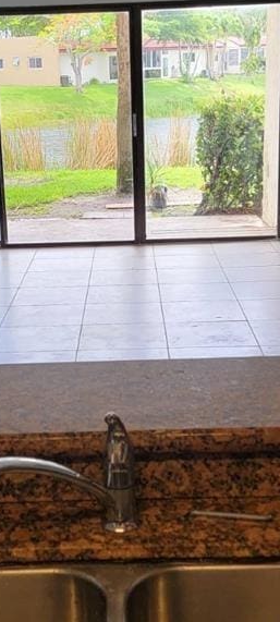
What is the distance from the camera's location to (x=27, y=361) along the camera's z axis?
469 centimetres

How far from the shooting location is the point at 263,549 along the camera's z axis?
1230 millimetres

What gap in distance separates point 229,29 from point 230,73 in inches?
14.3

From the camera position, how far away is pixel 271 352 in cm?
470

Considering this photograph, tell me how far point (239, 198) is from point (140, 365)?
248 inches

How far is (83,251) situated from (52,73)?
60.3 inches

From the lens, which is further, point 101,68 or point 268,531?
point 101,68

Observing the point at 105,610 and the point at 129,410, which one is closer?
the point at 105,610

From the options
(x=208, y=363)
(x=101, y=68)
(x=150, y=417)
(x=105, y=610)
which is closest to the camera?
(x=105, y=610)

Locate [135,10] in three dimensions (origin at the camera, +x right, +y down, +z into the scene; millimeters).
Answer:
(-36, -2465, 7262)

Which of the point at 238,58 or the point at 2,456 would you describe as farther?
the point at 238,58

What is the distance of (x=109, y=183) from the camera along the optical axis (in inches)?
303

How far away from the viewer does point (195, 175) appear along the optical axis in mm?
7765

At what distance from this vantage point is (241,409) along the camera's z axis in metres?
1.42

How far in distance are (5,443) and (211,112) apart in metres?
6.63

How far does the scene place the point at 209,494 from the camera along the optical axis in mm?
1354

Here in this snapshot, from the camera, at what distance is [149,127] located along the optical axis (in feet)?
24.8

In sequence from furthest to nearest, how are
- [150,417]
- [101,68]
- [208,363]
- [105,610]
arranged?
[101,68] > [208,363] > [150,417] > [105,610]

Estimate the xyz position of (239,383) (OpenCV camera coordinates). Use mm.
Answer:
(169, 125, 1538)

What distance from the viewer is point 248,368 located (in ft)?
5.34

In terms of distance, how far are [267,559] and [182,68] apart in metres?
6.70

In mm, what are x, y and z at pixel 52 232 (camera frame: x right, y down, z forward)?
(-763, -687, 7763)

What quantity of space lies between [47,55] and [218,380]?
20.9 feet
